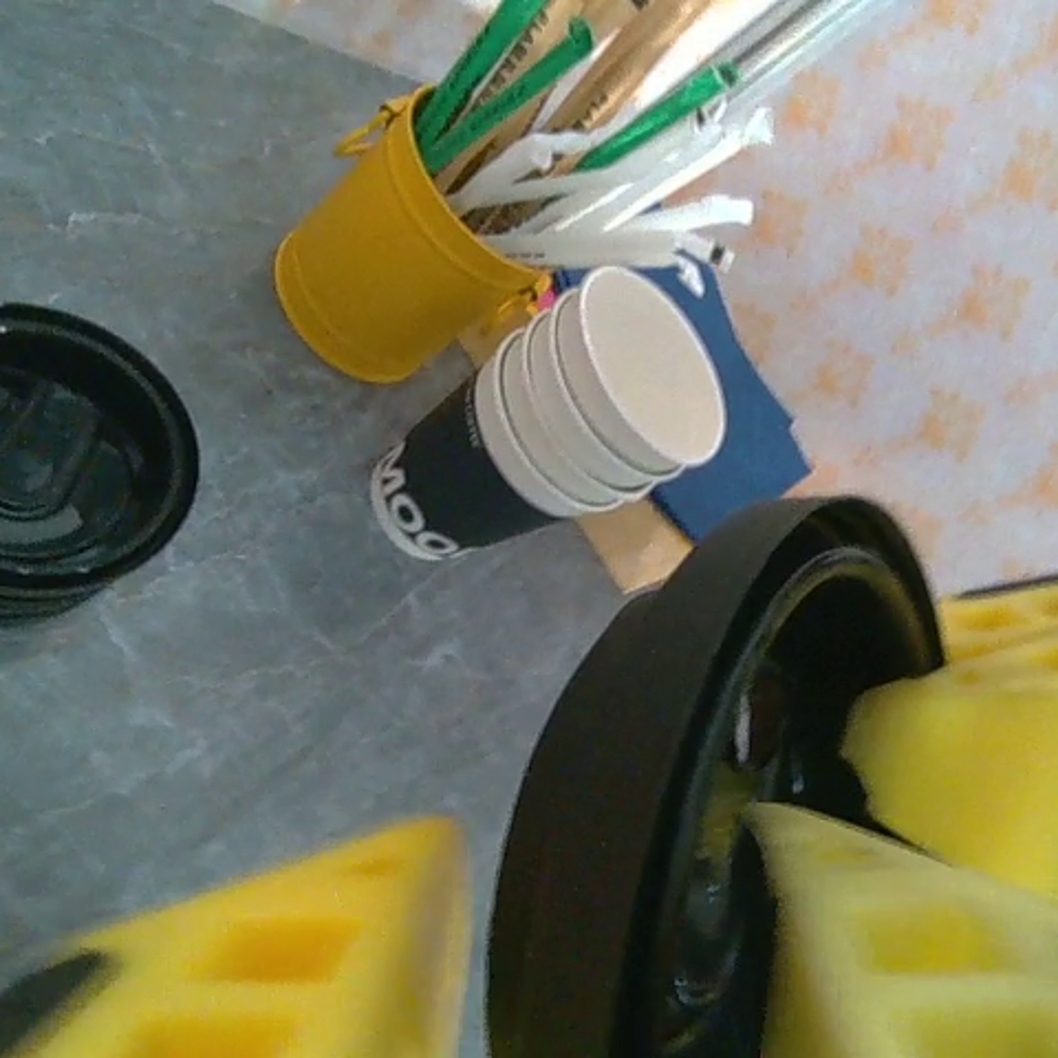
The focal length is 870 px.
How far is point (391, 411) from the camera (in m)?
0.454
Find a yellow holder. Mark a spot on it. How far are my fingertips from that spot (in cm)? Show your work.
Where the fingertips would meet: at (608, 851), depth ≈ 9.4 cm
Yellow holder: at (384, 276), depth ≈ 39.1 cm
Ahead = object depth - fingertip depth = 39.1 - 9.4 = 29.7 cm
Right of the fingertips ≈ -9.7 cm
Down from the fingertips ≈ -15.0 cm
Total distance = sqrt(ahead^2 + right^2 + down^2) = sqrt(29.7^2 + (-9.7)^2 + (-15.0)^2) = 34.7 cm
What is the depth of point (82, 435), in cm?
27.4
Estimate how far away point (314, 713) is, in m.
0.363
